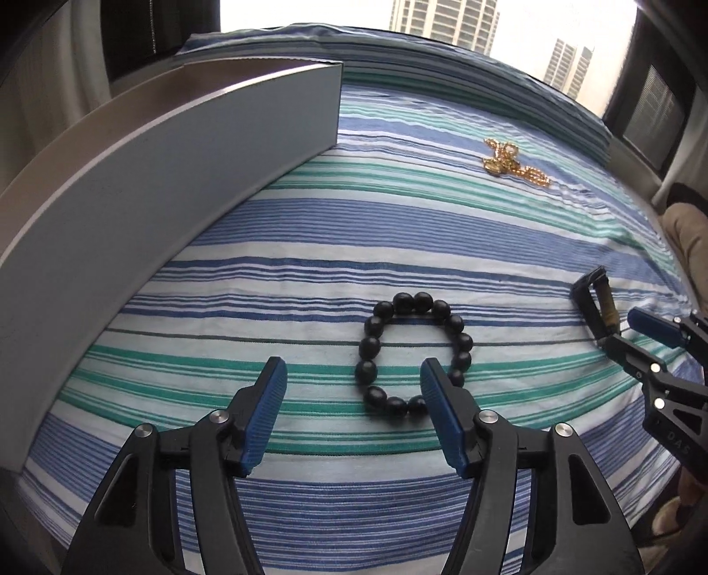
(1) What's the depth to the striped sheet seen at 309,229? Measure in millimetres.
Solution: 195mm
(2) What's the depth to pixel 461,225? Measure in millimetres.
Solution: 217mm
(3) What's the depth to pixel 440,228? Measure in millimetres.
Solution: 210mm
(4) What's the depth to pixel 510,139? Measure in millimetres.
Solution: 374mm
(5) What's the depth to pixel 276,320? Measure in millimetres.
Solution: 154mm
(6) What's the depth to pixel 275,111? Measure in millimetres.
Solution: 173mm
